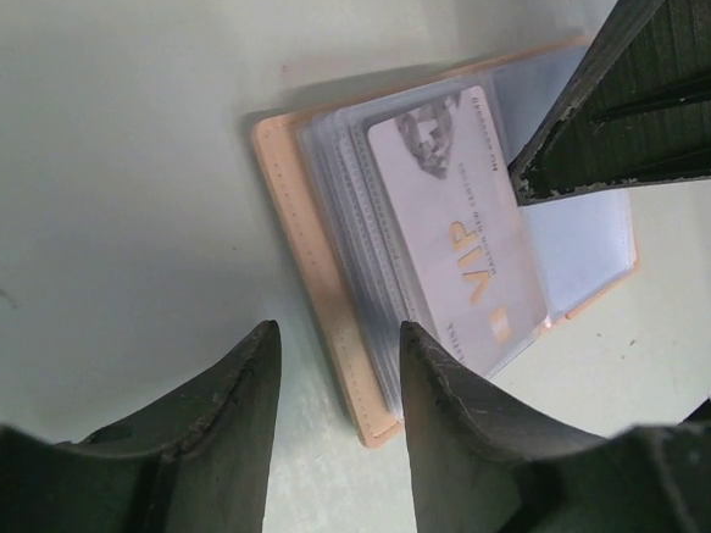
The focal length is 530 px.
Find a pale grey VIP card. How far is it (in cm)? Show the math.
Pixel: (437, 144)
Edge pixels: (422, 105), (507, 359)
Size in the image = √((507 − 422)² + (359 − 105)²) = 268 px
Real size ≈ 8.7 cm
Distance from the camera = focal length × real size ÷ size in the image = 530 × 8.7 ÷ 268 = 17.2 cm
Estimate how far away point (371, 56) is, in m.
0.17
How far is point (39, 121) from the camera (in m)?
0.12
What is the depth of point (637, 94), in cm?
15.0
